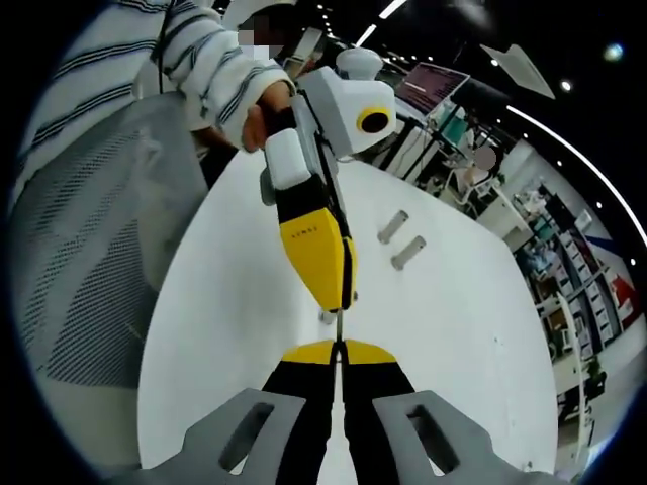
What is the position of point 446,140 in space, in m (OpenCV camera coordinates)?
(0.978, -0.922, 1.516)

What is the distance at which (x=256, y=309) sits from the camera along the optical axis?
0.21 m

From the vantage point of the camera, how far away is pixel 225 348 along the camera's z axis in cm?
16.7

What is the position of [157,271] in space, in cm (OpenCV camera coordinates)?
(-21.3, 3.0, 19.2)

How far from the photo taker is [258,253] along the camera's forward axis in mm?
249

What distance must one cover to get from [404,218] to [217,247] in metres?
0.27

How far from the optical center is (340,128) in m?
0.14

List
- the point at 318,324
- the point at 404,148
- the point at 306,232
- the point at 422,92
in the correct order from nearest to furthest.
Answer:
the point at 306,232, the point at 318,324, the point at 422,92, the point at 404,148

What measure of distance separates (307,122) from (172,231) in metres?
0.22

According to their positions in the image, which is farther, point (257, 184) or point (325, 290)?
point (257, 184)

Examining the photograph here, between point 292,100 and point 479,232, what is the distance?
80.9 centimetres

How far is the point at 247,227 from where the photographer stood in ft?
0.87

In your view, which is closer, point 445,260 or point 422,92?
point 445,260

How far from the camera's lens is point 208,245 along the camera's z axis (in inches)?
8.83

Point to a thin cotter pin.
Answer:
(339, 327)

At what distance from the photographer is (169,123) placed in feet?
0.55

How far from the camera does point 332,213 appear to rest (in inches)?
4.38

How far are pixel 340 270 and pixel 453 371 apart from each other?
0.963 ft
